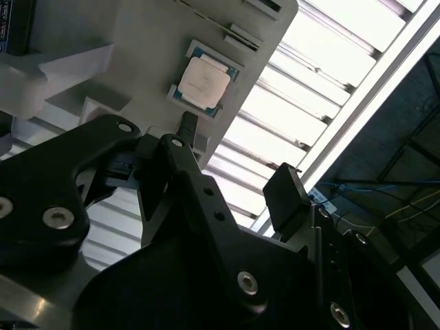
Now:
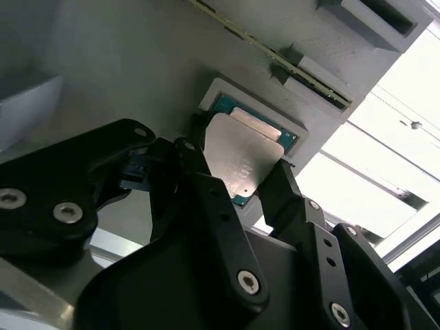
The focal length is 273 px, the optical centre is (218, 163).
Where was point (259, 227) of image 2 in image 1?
[227, 138]
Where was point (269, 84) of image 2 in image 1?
[222, 43]
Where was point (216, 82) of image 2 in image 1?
[193, 41]
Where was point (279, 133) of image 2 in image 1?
[227, 68]
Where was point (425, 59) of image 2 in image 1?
[306, 27]
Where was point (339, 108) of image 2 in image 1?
[254, 51]
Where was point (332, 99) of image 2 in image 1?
[250, 46]
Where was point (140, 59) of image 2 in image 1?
[154, 32]
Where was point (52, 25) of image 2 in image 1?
[110, 15]
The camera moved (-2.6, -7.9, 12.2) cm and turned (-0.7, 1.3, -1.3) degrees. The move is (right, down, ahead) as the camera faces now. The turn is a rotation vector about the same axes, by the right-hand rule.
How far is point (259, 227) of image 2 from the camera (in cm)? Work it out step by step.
Match in image 1: (227, 138)
Lens distortion: small
Without the rotation = (227, 138) rotated by (0.7, -1.3, 1.3) degrees = (221, 135)
Parallax in y = 135 - 227 = -92 px
Pixels from centre = 135 - 163 = -28 px
Depth = (focal length * move down - pixels from centre * move ahead) / parallax = (273 * (-7.9) - (-28) * 12.2) / (-92) = (-2156.7 - (-341.6)) / (-92) = -1815.1 / (-92) = 19.7 cm
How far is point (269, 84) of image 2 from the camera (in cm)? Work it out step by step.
Match in image 1: (222, 43)
Lens distortion: small
Without the rotation = (222, 43) rotated by (0.7, -1.3, 1.3) degrees = (219, 39)
Parallax in x = 219 - 269 = -50 px
Pixels from centre = 219 - 218 = 1 px
Depth = (focal length * move right - pixels from centre * move ahead) / parallax = (273 * (-2.6) - 1 * 12.2) / (-50) = (-709.8 - 12.2) / (-50) = -722 / (-50) = 14.4 cm
